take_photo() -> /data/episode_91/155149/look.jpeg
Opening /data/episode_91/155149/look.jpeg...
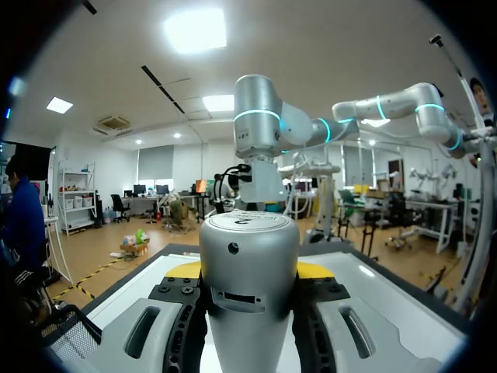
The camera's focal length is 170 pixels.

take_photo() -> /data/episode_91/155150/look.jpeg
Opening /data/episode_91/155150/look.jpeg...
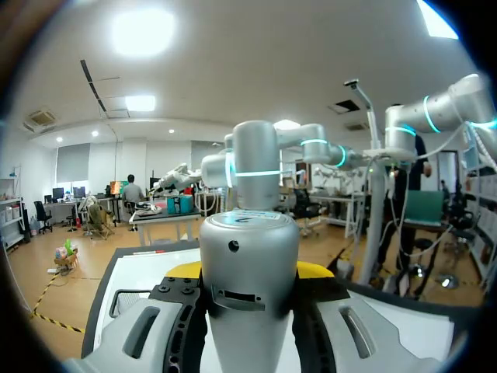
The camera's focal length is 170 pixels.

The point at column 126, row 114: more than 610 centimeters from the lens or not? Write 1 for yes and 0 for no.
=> 0
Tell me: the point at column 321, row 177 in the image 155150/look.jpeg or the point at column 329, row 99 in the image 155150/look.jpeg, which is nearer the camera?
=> the point at column 329, row 99 in the image 155150/look.jpeg
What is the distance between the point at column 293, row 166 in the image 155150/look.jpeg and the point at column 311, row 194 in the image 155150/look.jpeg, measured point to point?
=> ~205.3 centimeters
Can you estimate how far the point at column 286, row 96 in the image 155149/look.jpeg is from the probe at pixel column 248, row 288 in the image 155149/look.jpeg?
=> ~321.0 centimeters
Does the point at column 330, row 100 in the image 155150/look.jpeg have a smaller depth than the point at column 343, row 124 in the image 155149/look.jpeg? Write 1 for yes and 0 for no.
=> 0
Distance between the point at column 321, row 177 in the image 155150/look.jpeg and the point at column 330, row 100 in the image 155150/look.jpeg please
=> ~181.0 centimeters
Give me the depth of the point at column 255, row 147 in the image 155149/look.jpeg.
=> ~28.8 centimeters
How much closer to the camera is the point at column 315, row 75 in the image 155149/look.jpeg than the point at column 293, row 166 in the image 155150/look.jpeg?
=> 346.3 centimeters
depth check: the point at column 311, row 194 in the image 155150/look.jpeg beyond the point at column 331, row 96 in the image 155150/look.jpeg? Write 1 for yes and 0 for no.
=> 1
